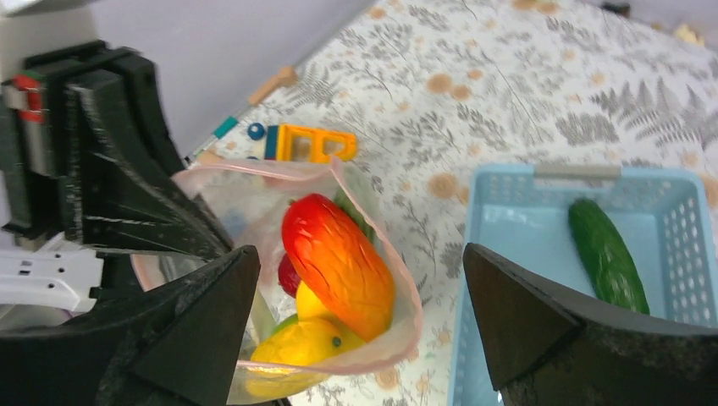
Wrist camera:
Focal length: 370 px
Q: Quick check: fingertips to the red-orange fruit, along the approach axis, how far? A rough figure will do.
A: 5 centimetres
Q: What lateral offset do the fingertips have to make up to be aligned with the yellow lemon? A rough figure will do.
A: 4 centimetres left
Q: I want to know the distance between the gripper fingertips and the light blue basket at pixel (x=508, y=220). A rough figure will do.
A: 36 centimetres
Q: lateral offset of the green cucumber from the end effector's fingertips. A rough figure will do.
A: 25 centimetres right
